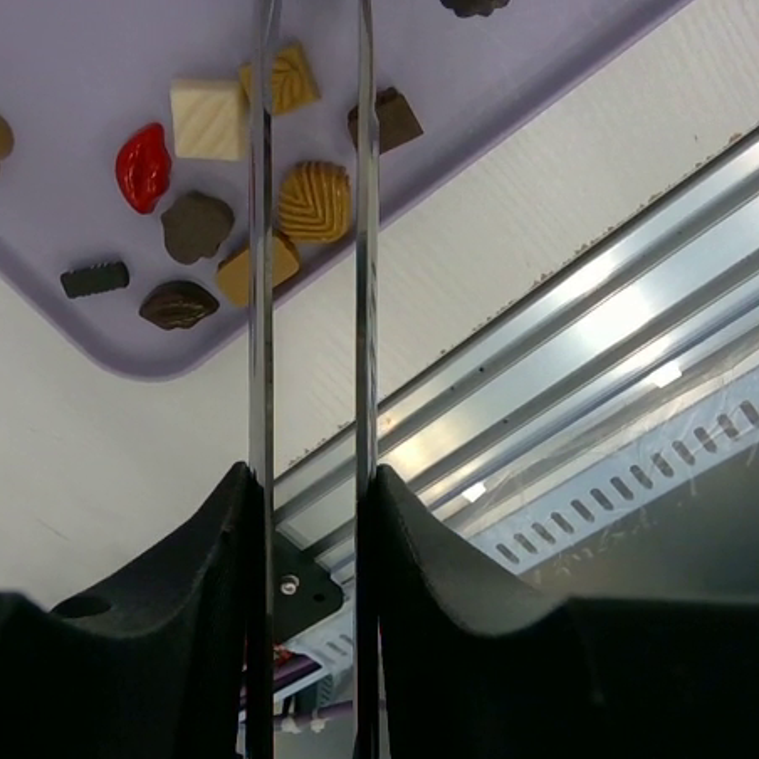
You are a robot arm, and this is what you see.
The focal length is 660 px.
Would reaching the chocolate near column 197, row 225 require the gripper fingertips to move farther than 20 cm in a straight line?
no

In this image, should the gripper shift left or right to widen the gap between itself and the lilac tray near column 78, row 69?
right

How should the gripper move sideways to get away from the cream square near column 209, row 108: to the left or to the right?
right

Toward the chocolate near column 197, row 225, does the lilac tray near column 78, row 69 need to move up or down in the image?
down

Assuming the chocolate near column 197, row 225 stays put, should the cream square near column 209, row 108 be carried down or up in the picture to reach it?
down

